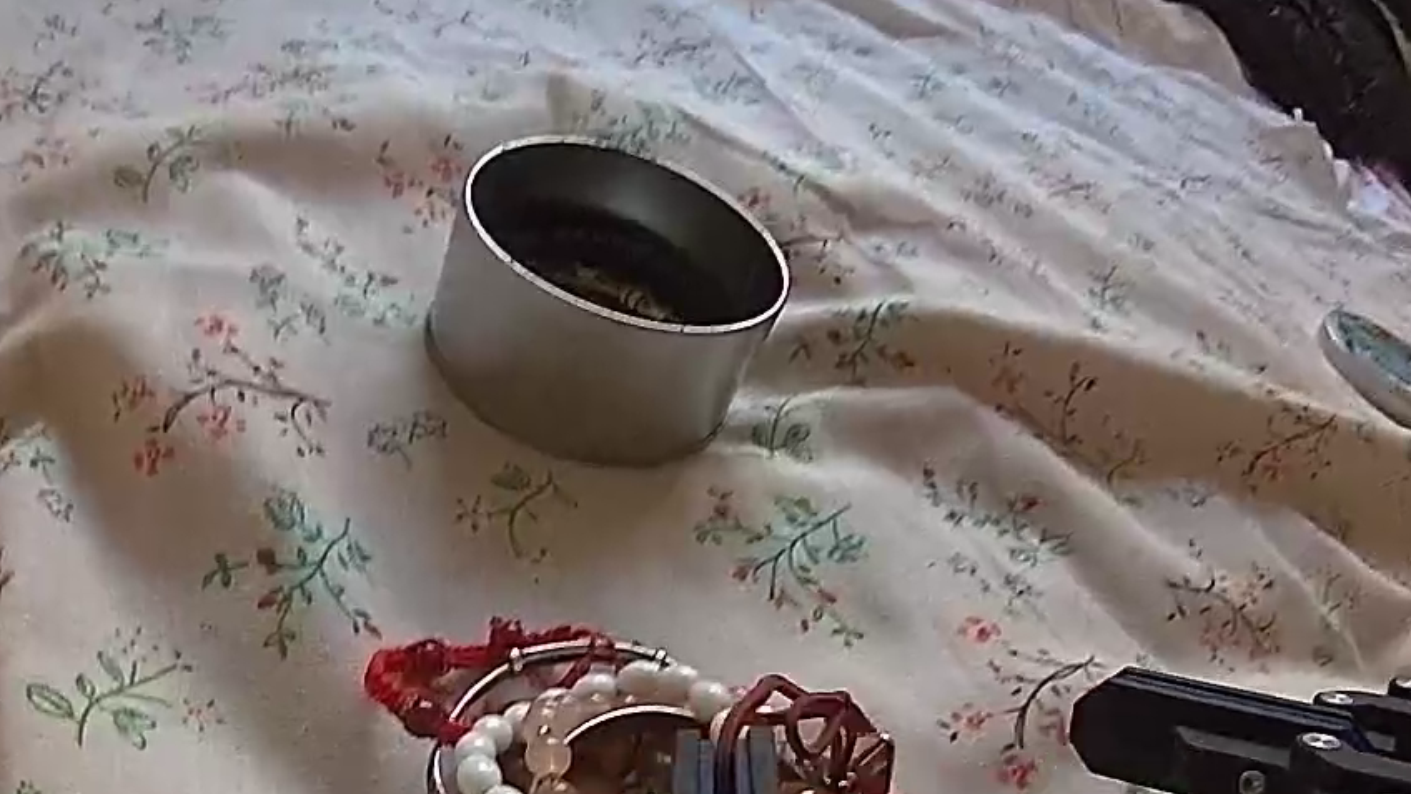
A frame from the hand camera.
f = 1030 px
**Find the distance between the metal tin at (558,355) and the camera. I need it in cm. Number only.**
26.5

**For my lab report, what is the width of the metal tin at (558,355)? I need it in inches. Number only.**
3.5

